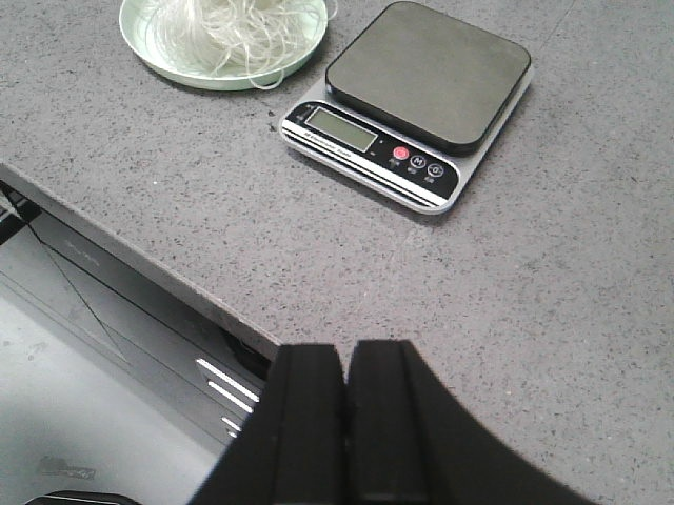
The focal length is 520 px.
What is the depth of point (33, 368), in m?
1.13
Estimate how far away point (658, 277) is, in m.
0.38
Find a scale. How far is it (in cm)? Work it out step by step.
Position in the image: (405, 113)
Edge pixels: (339, 54), (488, 147)
Apparent size = √((488 − 339)² + (147 − 54)²) = 176 px
True size ≈ 14.1 cm
Depth = focal length × true size / apparent size = 520 × 14.1 / 176 = 41.7 cm
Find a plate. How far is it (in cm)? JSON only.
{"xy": [134, 20], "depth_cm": 46.6}
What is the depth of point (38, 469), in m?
1.03
